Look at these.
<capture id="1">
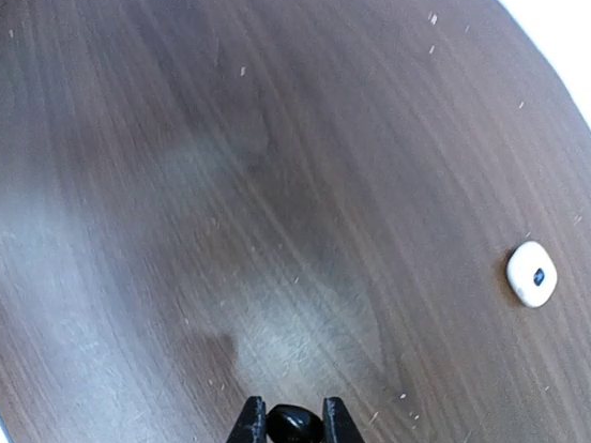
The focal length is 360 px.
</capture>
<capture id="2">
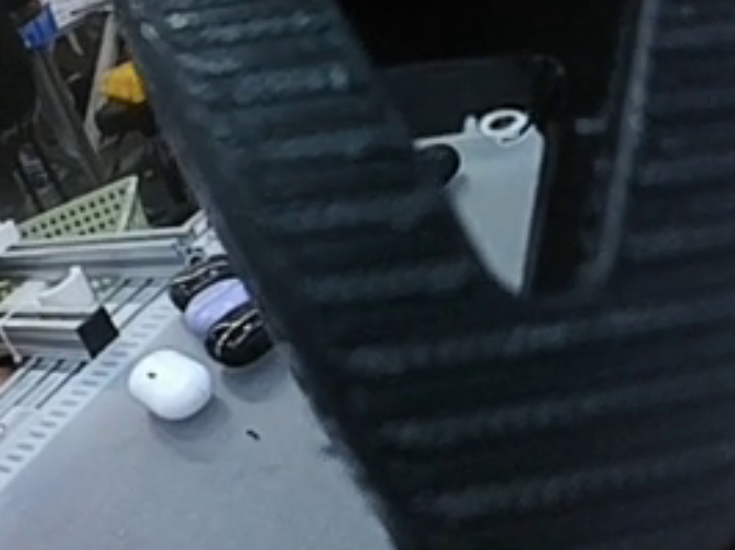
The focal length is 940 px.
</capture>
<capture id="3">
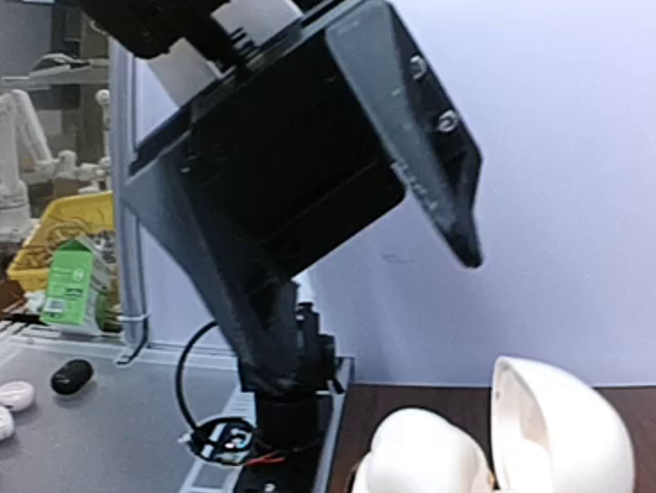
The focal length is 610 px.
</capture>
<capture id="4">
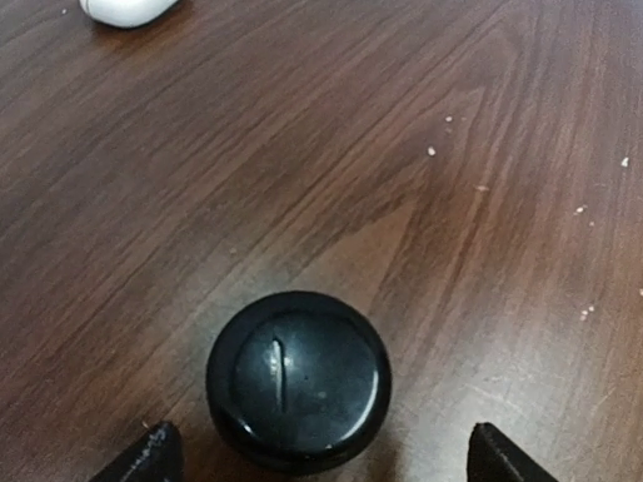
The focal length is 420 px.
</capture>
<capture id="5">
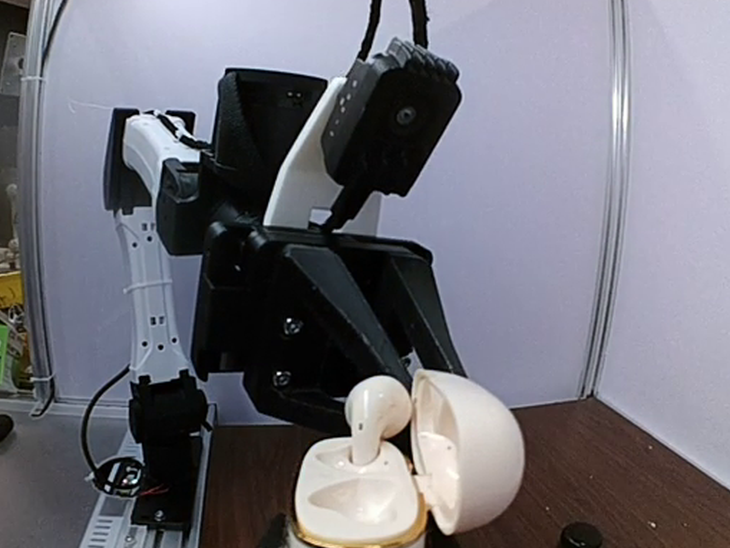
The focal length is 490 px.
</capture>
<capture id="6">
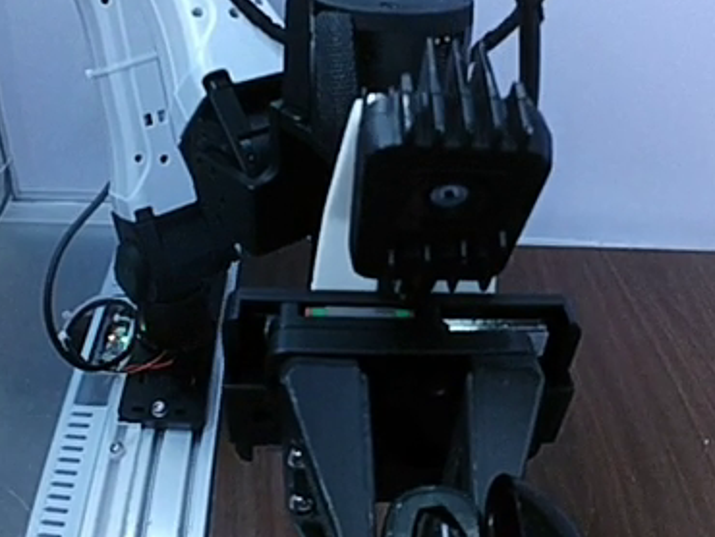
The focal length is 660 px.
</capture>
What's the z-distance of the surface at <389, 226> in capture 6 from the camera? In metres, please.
around 0.132 meters
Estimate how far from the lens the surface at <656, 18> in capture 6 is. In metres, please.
around 0.604 meters
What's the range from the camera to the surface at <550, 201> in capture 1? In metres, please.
around 0.314 meters
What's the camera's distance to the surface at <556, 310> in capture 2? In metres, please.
around 0.043 meters
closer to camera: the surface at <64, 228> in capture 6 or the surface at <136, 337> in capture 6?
the surface at <136, 337> in capture 6
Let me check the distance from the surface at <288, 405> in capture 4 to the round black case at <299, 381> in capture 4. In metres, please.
around 0.007 meters
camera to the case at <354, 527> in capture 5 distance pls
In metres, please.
around 0.068 meters
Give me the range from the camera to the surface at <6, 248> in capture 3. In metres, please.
around 1.209 meters
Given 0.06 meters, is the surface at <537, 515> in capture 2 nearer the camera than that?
yes
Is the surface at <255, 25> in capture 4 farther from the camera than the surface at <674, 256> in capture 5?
no
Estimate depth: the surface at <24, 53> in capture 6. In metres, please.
around 0.588 meters
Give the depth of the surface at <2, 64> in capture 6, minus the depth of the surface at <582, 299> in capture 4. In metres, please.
0.447 meters
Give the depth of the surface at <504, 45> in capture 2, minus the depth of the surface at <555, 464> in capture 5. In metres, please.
-0.529 meters
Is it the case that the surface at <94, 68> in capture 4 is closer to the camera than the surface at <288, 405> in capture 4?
no
